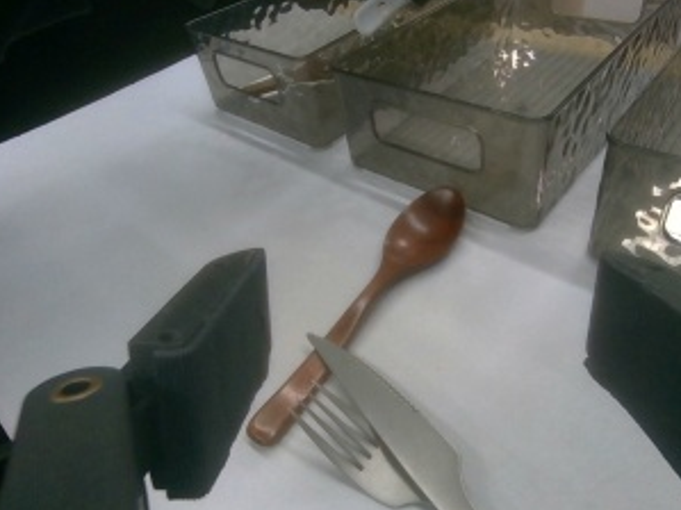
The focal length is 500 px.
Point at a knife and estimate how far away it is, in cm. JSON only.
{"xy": [422, 454], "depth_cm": 20.2}
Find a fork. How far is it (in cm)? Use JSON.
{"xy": [349, 445], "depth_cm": 21.5}
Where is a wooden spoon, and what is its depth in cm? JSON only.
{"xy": [422, 233], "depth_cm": 28.7}
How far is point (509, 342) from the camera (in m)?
0.25
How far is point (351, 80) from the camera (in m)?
0.31
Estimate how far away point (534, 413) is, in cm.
21.9
